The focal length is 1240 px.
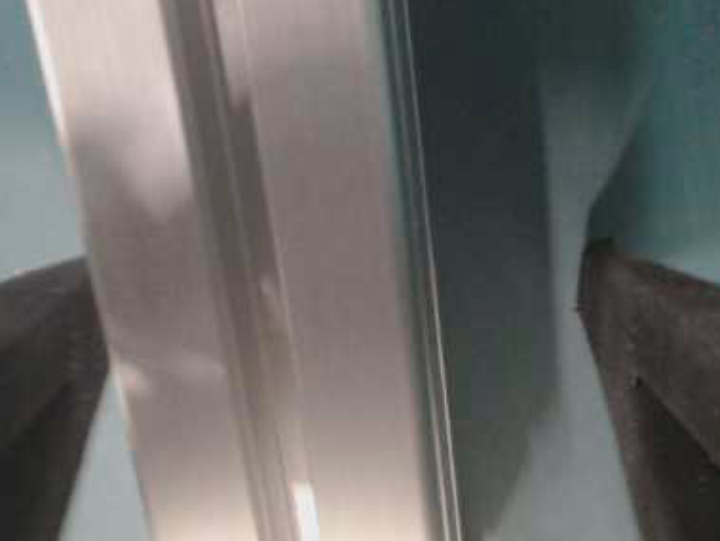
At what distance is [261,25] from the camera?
4.54 inches

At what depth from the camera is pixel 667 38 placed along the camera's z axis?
0.146 metres

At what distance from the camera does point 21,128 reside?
0.160 metres

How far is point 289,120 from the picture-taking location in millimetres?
119

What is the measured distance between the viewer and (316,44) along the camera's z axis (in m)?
0.116

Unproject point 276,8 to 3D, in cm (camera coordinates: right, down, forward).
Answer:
(-0.8, -2.4, 11.5)

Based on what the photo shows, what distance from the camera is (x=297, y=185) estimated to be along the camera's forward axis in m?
0.121

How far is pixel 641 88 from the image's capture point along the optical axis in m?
0.149

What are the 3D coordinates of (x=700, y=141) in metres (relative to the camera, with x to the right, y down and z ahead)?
(0.041, -0.016, 0.152)

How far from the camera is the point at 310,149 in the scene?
120 millimetres

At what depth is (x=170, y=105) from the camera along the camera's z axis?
0.386 ft
